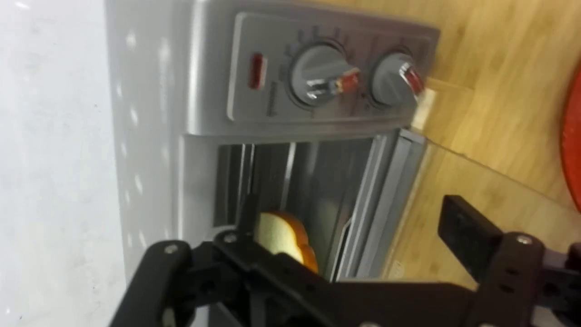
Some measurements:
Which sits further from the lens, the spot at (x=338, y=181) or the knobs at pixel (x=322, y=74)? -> spot at (x=338, y=181)
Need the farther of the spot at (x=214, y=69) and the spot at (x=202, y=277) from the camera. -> spot at (x=214, y=69)
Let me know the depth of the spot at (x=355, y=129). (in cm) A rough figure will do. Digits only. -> 24
